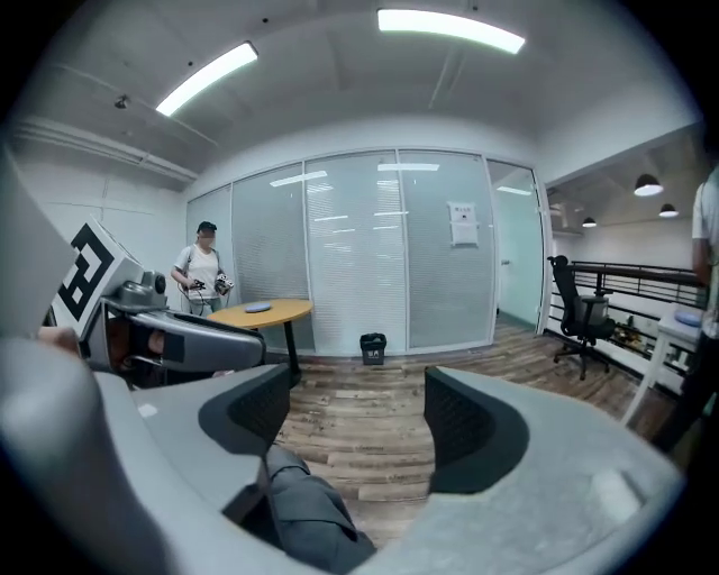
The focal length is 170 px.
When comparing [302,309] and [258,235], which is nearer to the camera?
[302,309]

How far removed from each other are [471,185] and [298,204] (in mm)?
2011

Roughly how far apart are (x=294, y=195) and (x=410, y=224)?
1347 mm

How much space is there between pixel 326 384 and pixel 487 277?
207.5 centimetres

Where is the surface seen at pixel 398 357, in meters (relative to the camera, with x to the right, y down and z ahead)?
(0.477, 0.837, 1.821)

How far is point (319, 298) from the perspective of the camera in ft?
6.202

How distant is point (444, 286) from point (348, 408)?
150.9cm

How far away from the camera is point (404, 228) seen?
170.7cm

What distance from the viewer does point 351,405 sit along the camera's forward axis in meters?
1.157

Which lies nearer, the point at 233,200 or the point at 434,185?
the point at 434,185

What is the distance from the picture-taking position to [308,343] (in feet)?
6.485

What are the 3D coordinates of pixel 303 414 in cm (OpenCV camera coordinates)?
(-39.5, 98.0, 106.0)

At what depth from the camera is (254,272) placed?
6.356ft

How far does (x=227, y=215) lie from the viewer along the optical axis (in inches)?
74.28

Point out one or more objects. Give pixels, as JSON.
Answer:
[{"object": "garment", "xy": [303, 512]}]

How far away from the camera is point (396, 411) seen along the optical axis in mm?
1061

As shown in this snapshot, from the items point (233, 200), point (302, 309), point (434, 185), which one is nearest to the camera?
point (302, 309)

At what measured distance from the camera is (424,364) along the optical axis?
1.624 m
